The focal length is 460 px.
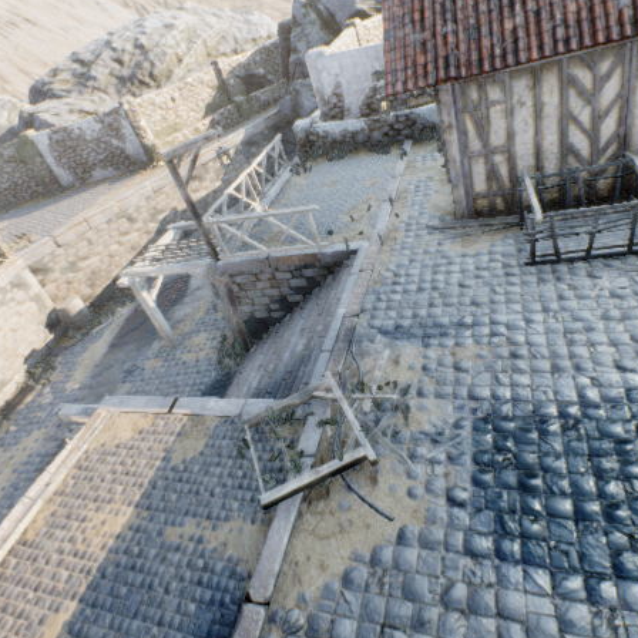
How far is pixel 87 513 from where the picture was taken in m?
6.66

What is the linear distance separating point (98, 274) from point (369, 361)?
15.9 meters

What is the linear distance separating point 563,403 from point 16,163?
91.8 feet

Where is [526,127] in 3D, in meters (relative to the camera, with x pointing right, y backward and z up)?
(3.79, -8.17, 3.53)

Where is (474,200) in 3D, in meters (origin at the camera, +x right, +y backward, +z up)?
(3.22, -9.34, 2.49)

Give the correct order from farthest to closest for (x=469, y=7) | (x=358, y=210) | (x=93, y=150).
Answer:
(x=93, y=150), (x=358, y=210), (x=469, y=7)

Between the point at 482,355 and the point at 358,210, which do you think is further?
the point at 358,210

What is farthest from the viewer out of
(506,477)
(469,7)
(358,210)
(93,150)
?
(93,150)

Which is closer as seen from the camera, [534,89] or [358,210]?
[534,89]

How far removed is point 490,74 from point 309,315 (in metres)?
5.87

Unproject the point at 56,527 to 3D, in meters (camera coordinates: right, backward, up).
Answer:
(-3.73, -6.62, -2.93)

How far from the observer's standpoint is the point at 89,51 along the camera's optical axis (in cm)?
3068

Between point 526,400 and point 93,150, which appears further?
point 93,150

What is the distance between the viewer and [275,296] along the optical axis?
1200 centimetres

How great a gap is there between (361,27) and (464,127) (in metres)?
14.1

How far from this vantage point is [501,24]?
7.54 metres

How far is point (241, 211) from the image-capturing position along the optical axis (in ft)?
42.6

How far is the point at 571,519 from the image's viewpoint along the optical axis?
15.6 ft

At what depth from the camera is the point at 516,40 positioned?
24.4ft

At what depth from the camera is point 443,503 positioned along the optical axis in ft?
17.2

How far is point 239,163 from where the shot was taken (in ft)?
75.3

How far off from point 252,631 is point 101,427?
184 inches

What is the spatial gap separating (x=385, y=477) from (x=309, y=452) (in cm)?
109
